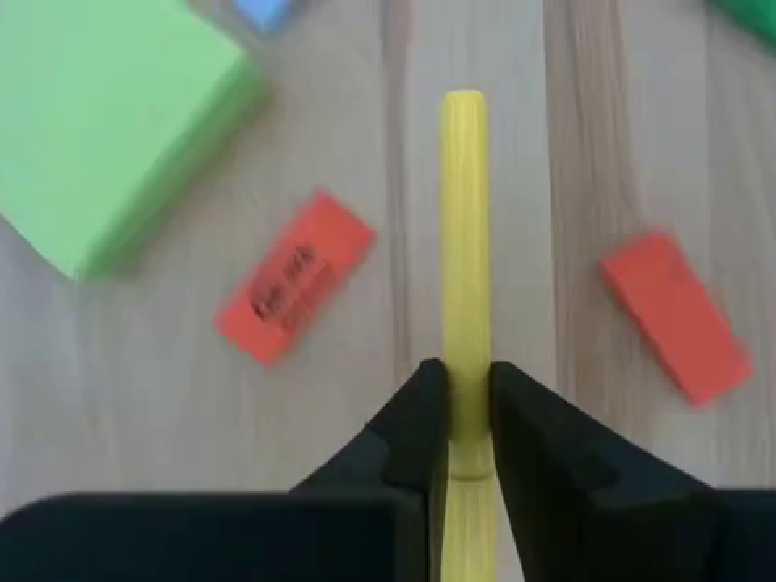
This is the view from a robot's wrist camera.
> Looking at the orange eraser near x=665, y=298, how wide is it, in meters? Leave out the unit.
0.020
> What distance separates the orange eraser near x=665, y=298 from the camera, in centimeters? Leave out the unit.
14.5
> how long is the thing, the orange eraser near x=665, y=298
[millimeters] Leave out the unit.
49
